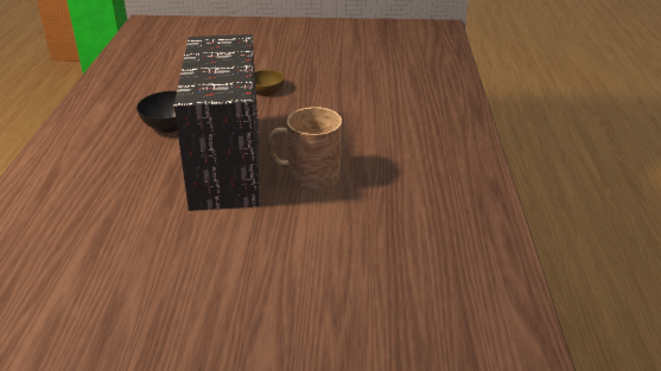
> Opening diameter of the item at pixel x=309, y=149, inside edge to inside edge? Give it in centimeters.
7.6
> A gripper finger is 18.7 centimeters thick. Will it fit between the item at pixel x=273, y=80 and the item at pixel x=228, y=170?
No.
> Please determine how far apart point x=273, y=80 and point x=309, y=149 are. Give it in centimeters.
36.4
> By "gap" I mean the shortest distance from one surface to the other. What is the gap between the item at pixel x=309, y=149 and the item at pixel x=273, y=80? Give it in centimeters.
22.8
